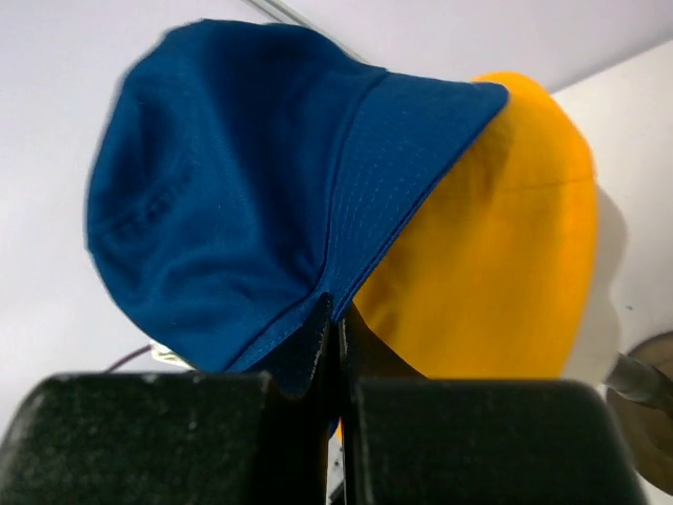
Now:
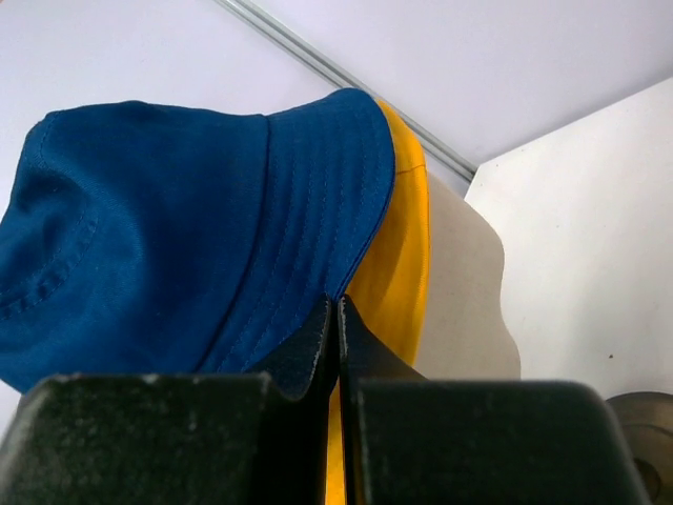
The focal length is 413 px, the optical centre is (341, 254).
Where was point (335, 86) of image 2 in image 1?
hidden
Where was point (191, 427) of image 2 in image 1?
on the gripper
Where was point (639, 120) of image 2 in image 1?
[640, 87]
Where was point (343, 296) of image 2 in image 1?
moved
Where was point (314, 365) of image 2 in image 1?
on the gripper
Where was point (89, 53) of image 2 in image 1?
[78, 36]
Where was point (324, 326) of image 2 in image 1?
on the gripper
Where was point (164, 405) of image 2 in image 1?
on the gripper
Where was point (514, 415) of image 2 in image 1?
on the gripper
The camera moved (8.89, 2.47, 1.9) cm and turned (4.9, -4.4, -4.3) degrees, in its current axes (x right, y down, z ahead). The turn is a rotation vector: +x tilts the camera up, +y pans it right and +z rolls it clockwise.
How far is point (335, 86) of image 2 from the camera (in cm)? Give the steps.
In image 1: hidden, so can't triangulate
Depth by eye ≈ 88.5 cm
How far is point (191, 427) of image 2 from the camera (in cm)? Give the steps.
In image 1: it moves with the camera, so can't triangulate
Depth by eye ≈ 3.2 cm
